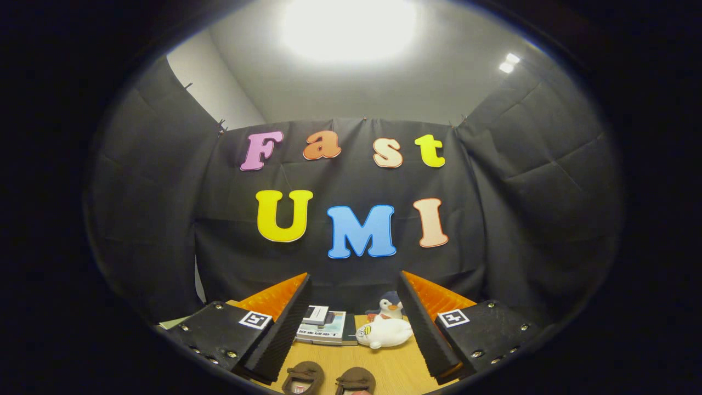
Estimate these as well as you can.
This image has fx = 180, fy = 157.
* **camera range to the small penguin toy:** 0.532 m
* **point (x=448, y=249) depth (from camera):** 0.875 m
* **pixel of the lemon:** Lemon not visible
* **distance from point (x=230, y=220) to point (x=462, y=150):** 1.536 m
